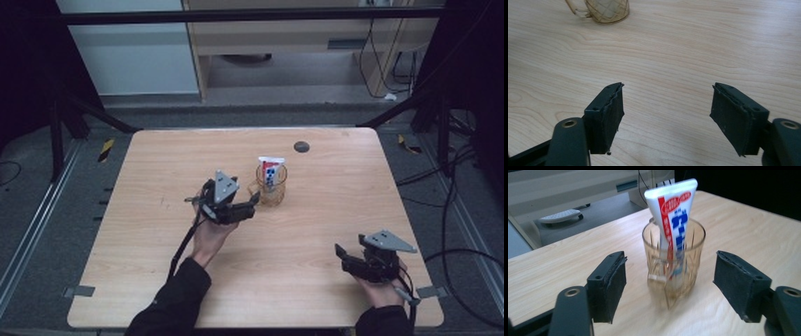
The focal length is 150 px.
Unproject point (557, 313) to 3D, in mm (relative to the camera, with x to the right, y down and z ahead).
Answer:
(-35, 22, 54)

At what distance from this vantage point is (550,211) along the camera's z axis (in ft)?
3.765

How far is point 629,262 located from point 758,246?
0.862 ft

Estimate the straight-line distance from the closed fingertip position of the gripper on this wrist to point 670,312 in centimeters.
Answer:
12.5

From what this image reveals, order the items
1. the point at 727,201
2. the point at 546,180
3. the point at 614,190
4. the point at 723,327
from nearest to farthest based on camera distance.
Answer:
the point at 723,327 → the point at 727,201 → the point at 546,180 → the point at 614,190

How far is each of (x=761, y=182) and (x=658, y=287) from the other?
3.611 feet

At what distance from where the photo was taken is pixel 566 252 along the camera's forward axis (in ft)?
1.080

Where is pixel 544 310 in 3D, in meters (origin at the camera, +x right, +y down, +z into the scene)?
(-0.168, 0.087, 0.227)

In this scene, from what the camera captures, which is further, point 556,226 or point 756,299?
point 556,226

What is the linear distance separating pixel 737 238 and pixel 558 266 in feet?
1.240

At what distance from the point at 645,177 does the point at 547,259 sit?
1346 millimetres

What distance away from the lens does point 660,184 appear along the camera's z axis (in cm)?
153.5

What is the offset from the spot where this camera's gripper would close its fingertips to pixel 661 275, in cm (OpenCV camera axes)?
(-0.1, 2.2, 8.8)

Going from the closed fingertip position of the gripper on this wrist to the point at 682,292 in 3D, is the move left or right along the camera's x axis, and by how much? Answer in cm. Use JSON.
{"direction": "right", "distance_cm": 3.2}

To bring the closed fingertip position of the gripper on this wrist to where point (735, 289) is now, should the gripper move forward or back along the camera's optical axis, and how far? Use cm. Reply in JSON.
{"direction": "back", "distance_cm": 3.3}

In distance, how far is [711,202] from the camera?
472mm

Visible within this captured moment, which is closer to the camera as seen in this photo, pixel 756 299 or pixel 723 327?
pixel 756 299

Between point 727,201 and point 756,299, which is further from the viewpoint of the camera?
point 727,201

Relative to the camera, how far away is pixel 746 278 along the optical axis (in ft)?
0.235

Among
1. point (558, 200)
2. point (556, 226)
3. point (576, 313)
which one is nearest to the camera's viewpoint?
point (576, 313)

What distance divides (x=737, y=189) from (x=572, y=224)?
1.638m

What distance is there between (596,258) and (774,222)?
0.425 metres

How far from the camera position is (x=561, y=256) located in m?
0.317

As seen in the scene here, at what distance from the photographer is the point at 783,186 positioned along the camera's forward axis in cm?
85.1

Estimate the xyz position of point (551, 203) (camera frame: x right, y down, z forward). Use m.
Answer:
(-0.774, -0.378, 1.120)

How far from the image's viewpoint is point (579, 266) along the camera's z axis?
0.958ft

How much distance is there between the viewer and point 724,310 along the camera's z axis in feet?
0.682
